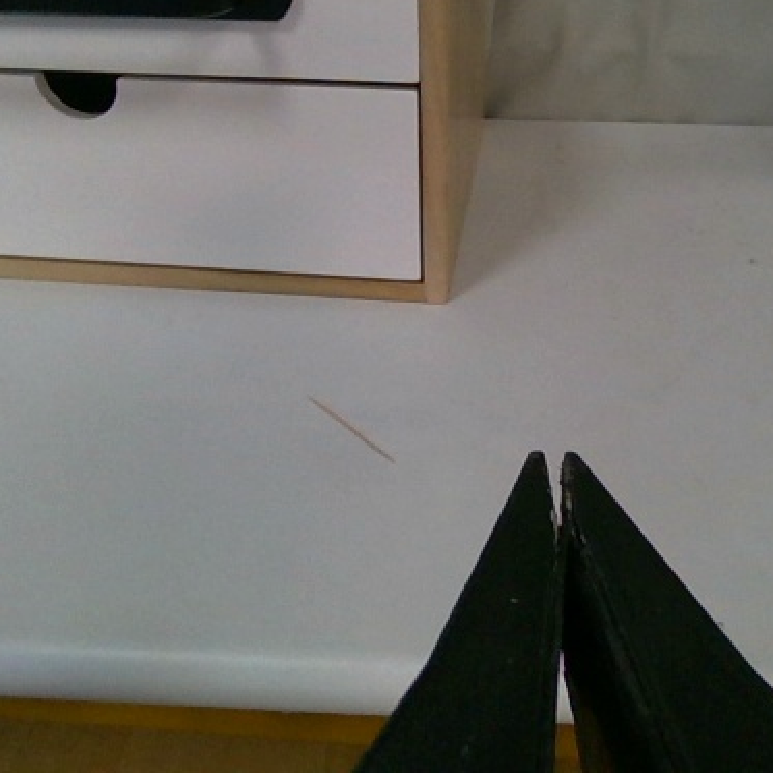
**Question:** Is the drawer located at (204,173) positioned less than 0.2 m from the arm's fingertips?
**Answer:** No

